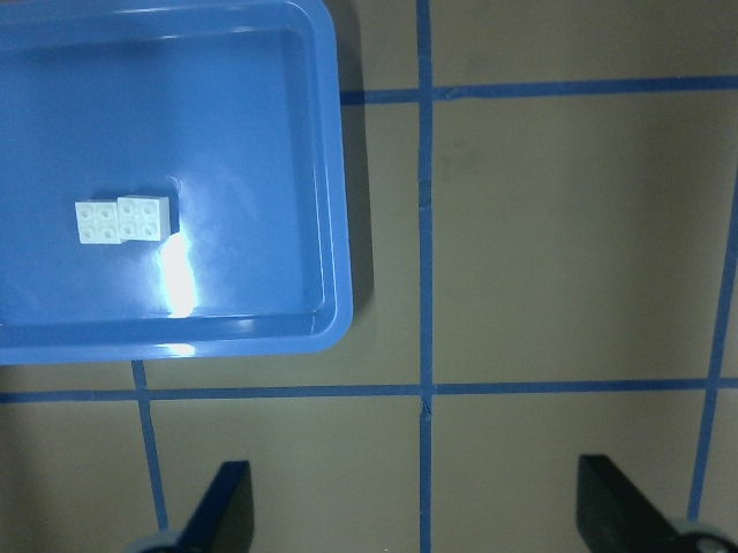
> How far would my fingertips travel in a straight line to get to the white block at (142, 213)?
My estimate: 323 mm.
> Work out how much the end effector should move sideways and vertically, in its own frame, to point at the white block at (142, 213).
Go 185 mm to the left and 78 mm up.
